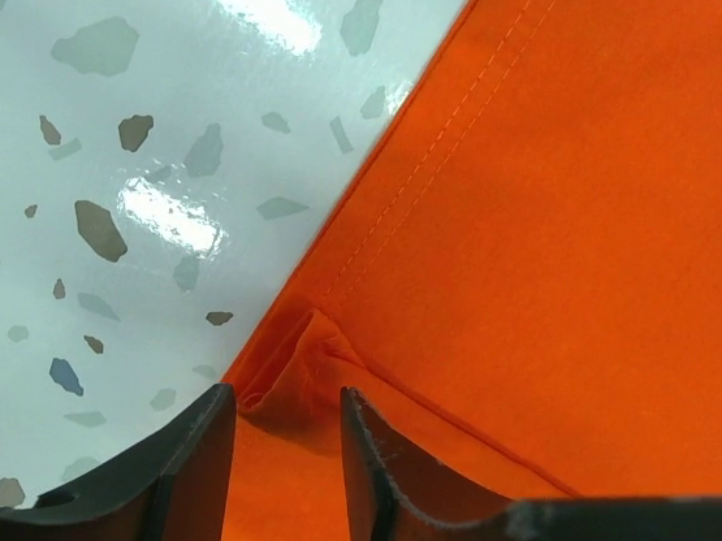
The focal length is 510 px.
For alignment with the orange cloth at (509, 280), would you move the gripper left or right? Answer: That's right.
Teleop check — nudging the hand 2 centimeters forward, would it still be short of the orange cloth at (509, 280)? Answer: yes
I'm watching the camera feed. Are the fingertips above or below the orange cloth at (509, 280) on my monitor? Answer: In the image, the fingertips are below the orange cloth at (509, 280).
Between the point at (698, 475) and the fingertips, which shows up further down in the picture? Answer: In the picture, the point at (698, 475) appears further down.
